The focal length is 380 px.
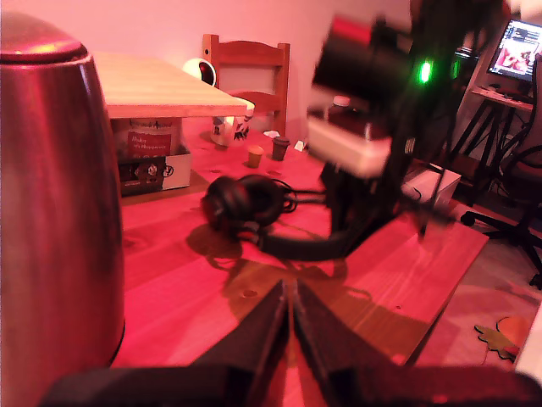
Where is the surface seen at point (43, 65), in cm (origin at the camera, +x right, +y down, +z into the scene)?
(-11.1, -6.8, 18.0)

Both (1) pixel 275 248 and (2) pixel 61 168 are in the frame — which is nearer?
(2) pixel 61 168

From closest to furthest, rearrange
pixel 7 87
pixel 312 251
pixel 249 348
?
pixel 249 348
pixel 7 87
pixel 312 251

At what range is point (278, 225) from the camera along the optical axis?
1.814ft

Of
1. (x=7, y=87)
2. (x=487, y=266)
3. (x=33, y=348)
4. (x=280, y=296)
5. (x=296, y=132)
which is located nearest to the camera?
(x=280, y=296)

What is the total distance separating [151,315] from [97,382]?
324 millimetres

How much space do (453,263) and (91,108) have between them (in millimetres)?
509

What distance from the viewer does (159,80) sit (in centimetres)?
56.5

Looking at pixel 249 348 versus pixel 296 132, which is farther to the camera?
pixel 296 132

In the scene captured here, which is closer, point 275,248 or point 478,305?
point 275,248

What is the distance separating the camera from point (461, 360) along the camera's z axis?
4.592 ft

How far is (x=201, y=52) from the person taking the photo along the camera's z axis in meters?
1.015

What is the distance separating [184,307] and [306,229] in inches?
9.33

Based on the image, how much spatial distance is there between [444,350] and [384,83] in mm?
1384

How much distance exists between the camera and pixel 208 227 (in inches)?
20.01

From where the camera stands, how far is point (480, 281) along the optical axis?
1922 millimetres

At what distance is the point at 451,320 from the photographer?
5.234 ft

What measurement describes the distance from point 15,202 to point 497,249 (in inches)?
99.43

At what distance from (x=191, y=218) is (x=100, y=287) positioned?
268 millimetres

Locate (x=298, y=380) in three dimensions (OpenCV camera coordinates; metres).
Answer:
(0.015, 0.144, 0.327)

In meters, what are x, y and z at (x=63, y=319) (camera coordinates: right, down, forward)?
(-0.133, 0.066, 0.237)

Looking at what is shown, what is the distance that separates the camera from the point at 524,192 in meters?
1.994

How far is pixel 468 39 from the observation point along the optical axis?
0.983 feet
